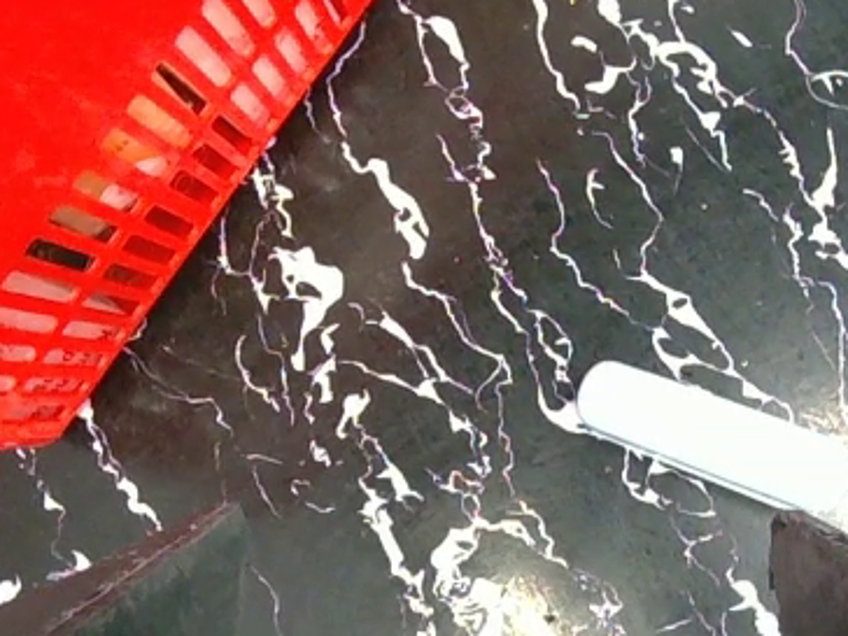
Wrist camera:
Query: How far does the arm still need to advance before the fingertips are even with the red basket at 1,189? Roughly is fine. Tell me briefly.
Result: Something like 158 millimeters.
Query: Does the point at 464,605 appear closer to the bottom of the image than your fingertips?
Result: Yes.
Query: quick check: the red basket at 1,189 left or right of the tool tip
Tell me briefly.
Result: Left for the red basket at 1,189.
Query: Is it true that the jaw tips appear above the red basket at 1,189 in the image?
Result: No.
